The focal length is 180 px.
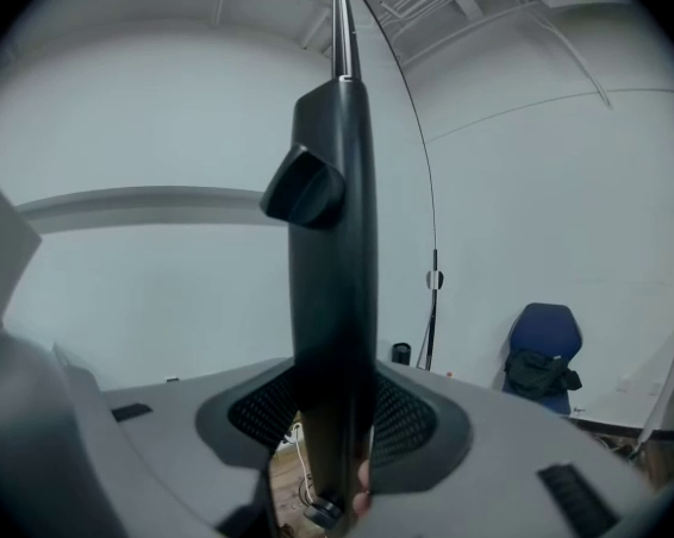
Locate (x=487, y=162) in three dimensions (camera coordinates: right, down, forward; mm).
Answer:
(1056, -753, 936)

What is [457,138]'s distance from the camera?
1.07 metres

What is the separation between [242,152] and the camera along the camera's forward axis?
2.695 ft

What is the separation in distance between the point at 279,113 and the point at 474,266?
1.68 m

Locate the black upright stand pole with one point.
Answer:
(335,321)

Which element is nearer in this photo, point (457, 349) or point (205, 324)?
point (205, 324)

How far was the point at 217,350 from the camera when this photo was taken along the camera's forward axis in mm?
900

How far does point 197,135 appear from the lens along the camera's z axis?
67.0 cm

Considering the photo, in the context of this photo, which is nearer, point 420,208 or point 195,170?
point 195,170

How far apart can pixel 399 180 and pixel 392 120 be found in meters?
0.69

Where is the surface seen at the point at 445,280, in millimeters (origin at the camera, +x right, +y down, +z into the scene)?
(866, 88, 1302)

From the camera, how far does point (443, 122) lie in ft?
3.70

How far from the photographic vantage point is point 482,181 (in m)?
0.99

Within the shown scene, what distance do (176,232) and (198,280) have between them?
0.29 metres

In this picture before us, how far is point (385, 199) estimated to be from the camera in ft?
4.81

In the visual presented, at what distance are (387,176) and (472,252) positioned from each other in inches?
37.54

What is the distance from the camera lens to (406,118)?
1.40 meters

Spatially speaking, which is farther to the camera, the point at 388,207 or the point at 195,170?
the point at 388,207
